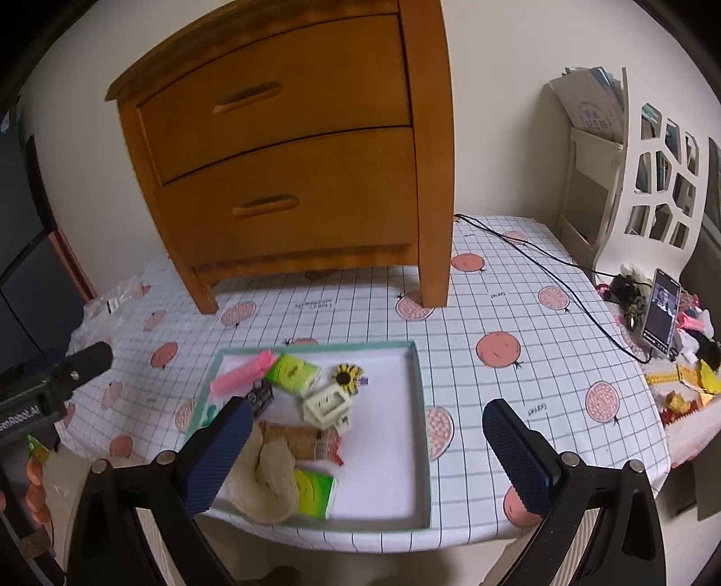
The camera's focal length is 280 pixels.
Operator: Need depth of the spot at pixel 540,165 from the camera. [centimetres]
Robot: 53.5 cm
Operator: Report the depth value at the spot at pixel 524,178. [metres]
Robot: 0.573 m
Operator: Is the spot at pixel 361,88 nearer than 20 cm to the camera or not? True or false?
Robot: False
